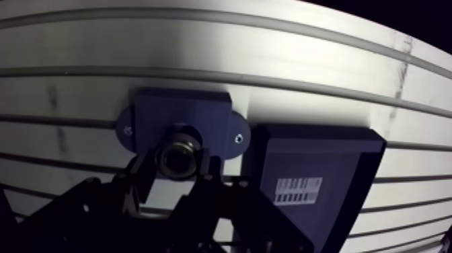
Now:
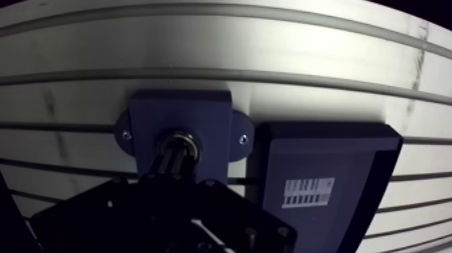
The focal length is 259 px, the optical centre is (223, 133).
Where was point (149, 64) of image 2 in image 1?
[155, 64]
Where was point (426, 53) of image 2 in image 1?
[408, 65]
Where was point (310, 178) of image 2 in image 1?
[300, 177]
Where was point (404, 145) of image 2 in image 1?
[387, 149]
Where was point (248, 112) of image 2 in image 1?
[246, 114]
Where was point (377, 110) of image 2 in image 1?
[363, 116]
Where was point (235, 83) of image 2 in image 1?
[234, 86]
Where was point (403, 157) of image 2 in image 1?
[386, 160]
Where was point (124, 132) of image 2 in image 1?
[125, 128]
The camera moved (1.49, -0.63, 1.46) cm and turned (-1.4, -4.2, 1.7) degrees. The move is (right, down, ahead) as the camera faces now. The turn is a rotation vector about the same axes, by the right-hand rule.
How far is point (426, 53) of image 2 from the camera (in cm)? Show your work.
Match in image 1: (408, 65)
Lens distortion: too large to triangulate
Depth ≈ 17.9 cm
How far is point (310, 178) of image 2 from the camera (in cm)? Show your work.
Match in image 1: (300, 177)
Lens distortion: too large to triangulate
Depth ≈ 23.2 cm
